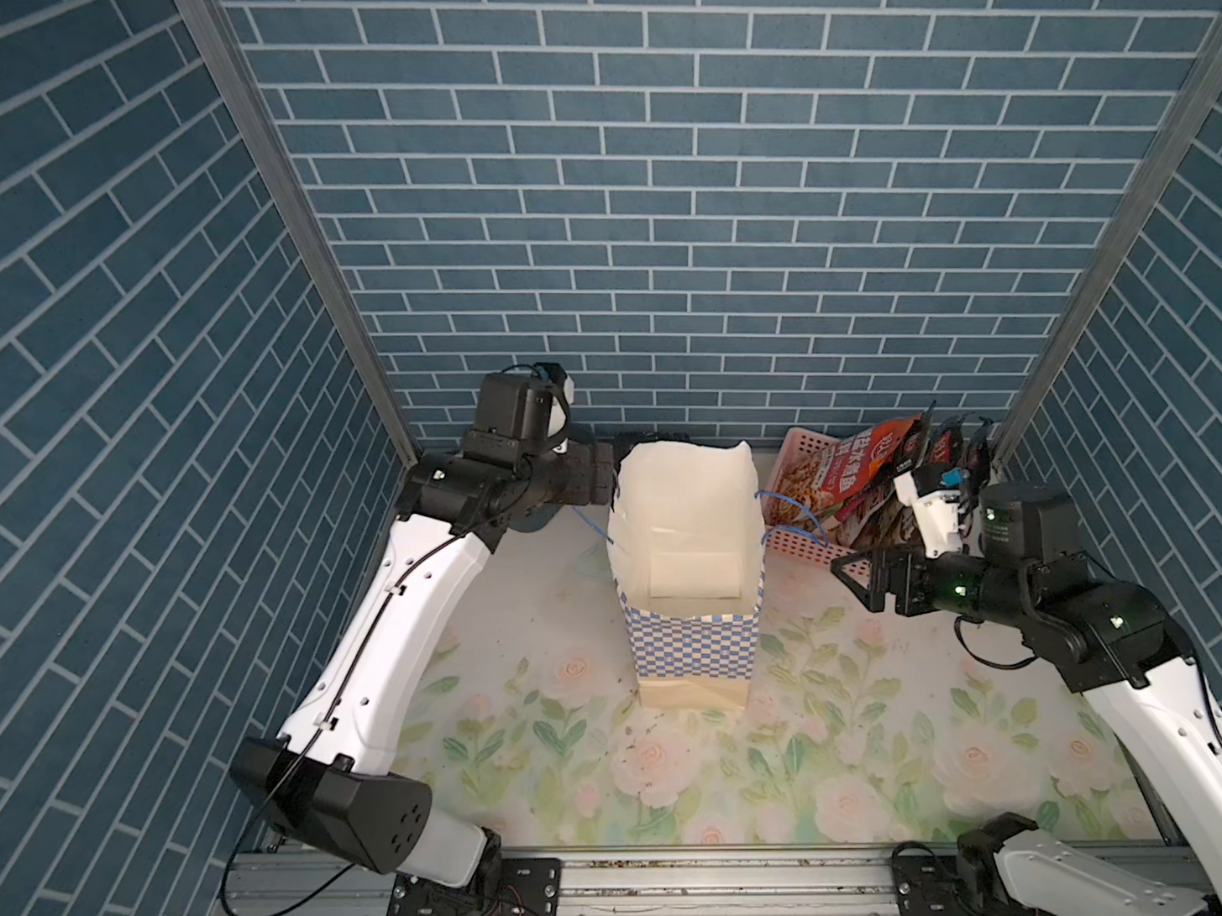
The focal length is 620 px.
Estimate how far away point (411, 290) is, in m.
1.004
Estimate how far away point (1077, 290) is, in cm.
99.9
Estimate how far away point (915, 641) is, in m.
0.977
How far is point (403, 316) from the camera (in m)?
1.038
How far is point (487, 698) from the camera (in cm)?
91.2
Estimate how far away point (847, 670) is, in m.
0.944
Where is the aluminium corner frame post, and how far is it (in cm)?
(311, 238), 90.7 cm
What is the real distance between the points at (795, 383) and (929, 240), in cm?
32.2
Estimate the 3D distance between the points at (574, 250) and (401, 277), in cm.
28.5
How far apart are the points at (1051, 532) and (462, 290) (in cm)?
91.0
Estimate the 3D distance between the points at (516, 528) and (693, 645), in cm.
48.5
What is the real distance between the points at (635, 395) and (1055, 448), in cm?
77.0
